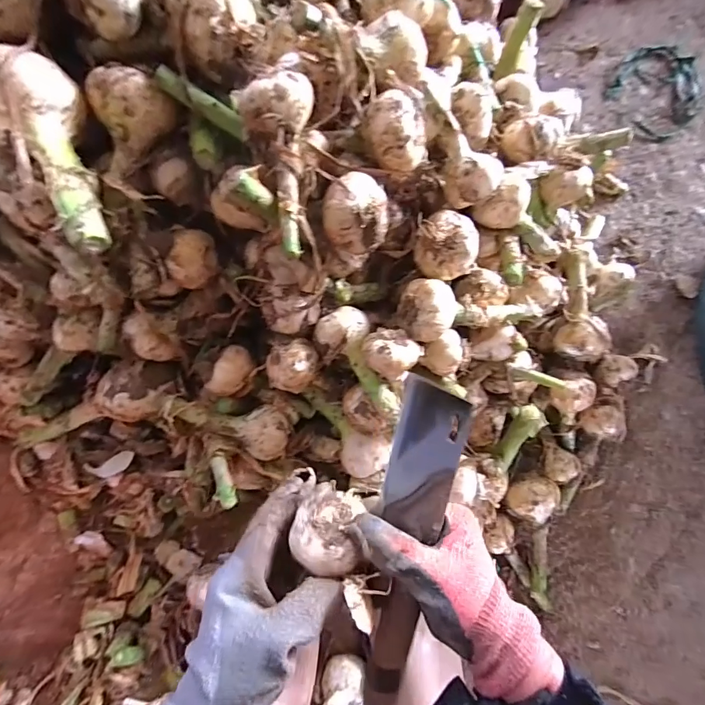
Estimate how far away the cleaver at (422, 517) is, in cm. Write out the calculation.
Edges: (443, 389), (371, 695)
Real size ≈ 21.9 cm
Size in the image = sqrt((443 - 371)^2 + (695 - 389)^2) = 314 px
Focal length ≈ 420 px
Distance = focal length * real size / size in the image = 420 * 21.9 / 314 = 29.3 cm
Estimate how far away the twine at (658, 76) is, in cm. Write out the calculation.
Edges: (603, 93), (702, 93)
Real size ≈ 14.3 cm
Size in the image = 702 - 603 = 99 px
Distance = focal length * real size / size in the image = 420 * 14.3 / 99 = 60.7 cm
